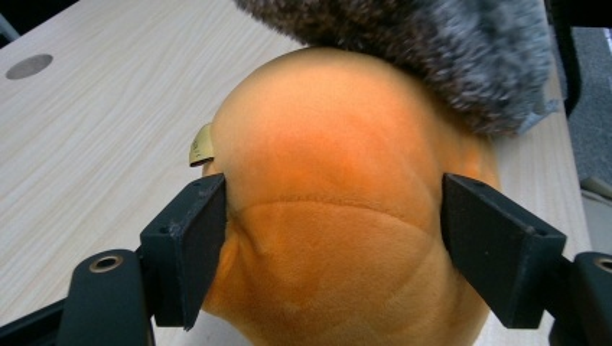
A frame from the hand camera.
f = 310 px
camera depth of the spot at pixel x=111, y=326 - 4.6 cm
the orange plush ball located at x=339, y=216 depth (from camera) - 7.9 cm
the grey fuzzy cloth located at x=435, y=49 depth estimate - 10.2 cm
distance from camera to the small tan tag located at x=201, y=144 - 10.1 cm
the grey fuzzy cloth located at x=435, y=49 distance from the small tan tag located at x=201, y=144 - 8.3 cm
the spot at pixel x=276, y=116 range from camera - 9.2 cm
